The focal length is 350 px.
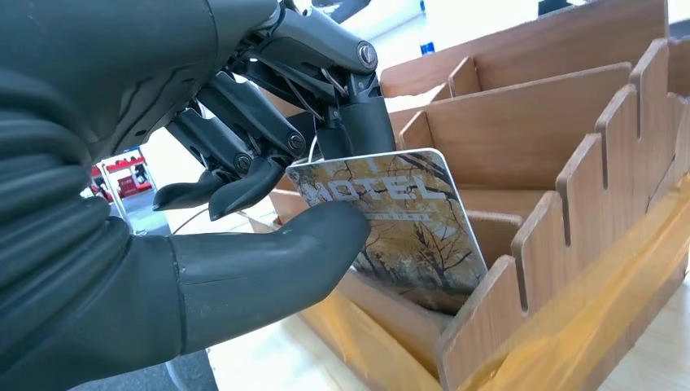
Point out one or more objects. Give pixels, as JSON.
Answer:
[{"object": "room key", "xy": [403, 225]}]

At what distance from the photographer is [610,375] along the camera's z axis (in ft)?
0.43

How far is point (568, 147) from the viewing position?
5.93 inches
